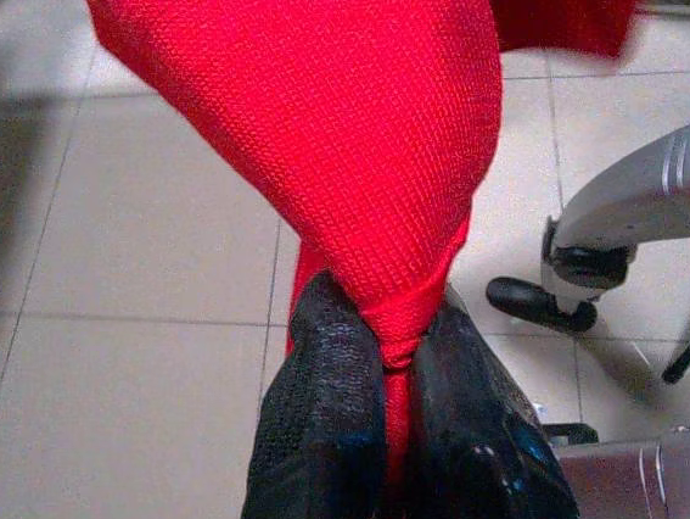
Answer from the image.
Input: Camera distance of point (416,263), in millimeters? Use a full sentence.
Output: Looking through the camera, point (416,263) is about 68 millimeters away.
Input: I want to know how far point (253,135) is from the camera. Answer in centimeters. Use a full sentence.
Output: Point (253,135) lies at roughly 6.7 centimeters from the camera.
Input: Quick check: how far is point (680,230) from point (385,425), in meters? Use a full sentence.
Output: The segment joining point (680,230) and point (385,425) has a length of 0.470 meters.
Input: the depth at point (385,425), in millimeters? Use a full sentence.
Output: Measured from the camera, point (385,425) is 65 millimeters away.
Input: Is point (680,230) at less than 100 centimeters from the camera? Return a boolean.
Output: true
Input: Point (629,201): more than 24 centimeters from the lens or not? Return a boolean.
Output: true
